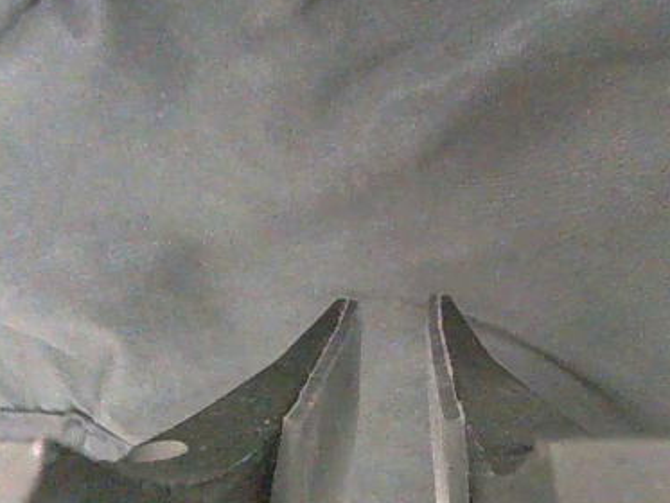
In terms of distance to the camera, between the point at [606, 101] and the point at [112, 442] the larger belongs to the point at [112, 442].
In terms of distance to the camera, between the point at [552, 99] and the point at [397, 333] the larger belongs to the point at [397, 333].
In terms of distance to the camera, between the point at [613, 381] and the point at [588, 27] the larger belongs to the point at [613, 381].
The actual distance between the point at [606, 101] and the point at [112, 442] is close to 18 cm.
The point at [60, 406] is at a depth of 25 cm.
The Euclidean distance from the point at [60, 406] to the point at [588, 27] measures 20 cm.
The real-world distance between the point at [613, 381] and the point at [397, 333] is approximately 5 cm.
